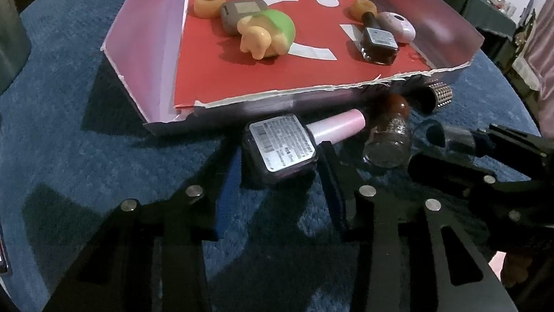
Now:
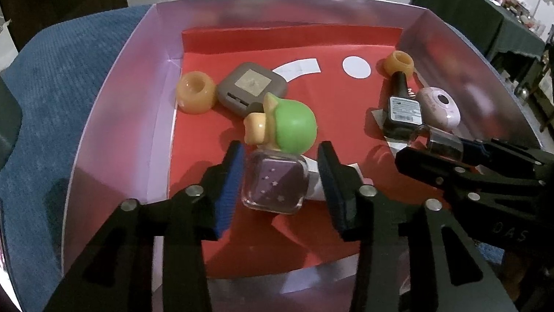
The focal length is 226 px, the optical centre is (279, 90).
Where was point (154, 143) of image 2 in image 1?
[170, 37]
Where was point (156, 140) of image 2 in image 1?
[172, 36]
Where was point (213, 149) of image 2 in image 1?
[220, 37]
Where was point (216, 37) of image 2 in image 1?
out of view
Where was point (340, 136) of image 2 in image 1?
[317, 34]
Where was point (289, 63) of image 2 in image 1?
out of view
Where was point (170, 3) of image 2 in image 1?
out of view
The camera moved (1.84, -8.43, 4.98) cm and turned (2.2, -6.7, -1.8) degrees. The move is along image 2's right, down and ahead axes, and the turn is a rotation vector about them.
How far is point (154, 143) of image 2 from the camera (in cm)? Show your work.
Same point in image 1: (170, 37)
Lens distortion: too large to triangulate
Estimated depth ≈ 15.0 cm
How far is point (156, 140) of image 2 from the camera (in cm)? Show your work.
Same point in image 1: (172, 36)
Lens distortion: too large to triangulate
Estimated depth ≈ 15.3 cm
